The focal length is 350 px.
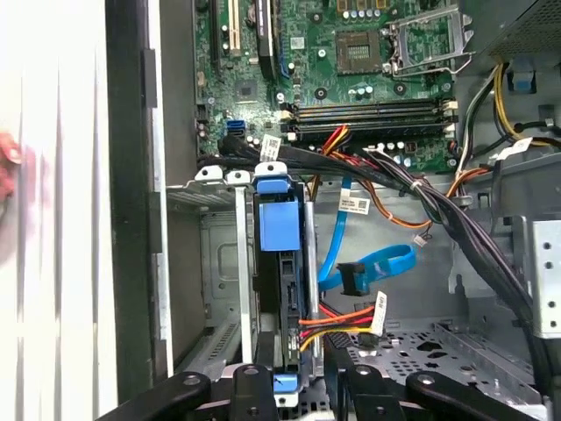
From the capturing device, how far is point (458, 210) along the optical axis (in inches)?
9.93

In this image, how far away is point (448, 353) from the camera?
10.68 inches

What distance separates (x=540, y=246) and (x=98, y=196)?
37.1cm

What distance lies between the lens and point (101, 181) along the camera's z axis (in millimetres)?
359

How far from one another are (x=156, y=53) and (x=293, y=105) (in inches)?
6.15

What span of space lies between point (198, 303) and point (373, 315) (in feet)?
0.560

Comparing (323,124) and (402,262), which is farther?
(323,124)

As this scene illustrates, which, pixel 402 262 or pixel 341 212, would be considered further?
pixel 341 212

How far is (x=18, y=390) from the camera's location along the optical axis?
0.354m

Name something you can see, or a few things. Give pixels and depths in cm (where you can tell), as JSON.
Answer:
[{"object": "red-yellow-black wire", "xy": [351, 320]}, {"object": "blue flat wire", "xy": [368, 267]}, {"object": "cage", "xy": [220, 264], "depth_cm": 34.4}, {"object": "disk", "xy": [280, 290], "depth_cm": 19.2}]

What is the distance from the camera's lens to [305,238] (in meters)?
0.200

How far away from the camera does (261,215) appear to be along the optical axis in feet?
0.617

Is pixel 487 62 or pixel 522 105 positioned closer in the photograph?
pixel 487 62

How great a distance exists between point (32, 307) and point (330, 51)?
39.8cm

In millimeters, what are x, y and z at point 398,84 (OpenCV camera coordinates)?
(114, -123, 328)

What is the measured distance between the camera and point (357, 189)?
303mm

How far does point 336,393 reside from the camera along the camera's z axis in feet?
0.386

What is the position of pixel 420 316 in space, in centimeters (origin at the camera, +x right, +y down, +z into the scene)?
(13.8, 9.9, 33.8)
